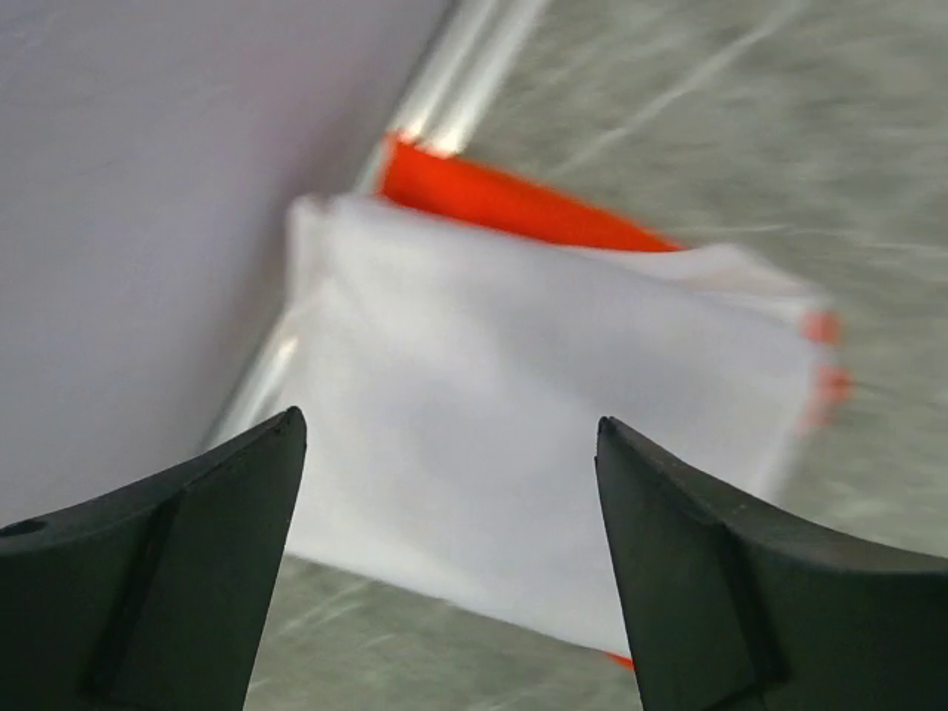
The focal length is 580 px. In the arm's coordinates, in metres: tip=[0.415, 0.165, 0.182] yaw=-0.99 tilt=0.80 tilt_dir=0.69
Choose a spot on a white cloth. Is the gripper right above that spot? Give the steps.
White cloth: pixel (465, 354)
Spot straight below the gripper: (488, 376)
Error right in the image ~ -0.010 m
Error up in the image ~ 0.010 m
Image right, in the arm's axes = (cos(yaw), sin(yaw)) = (cos(-0.99), sin(-0.99)) = (0.549, -0.836)
Image up, in the arm's axes = (-sin(yaw), cos(yaw)) = (0.836, 0.549)
Move = error right * image right + error up * image up = -0.010 * (0.549, -0.836) + 0.010 * (0.836, 0.549) = (0.003, 0.014) m
Target = tip + move = (0.415, 0.165) + (0.003, 0.014) = (0.418, 0.179) m
Length of the move = sqrt(0.003**2 + 0.014**2) = 0.014 m
Lined up (within 0.02 m)? 0.014 < 0.02, so yes
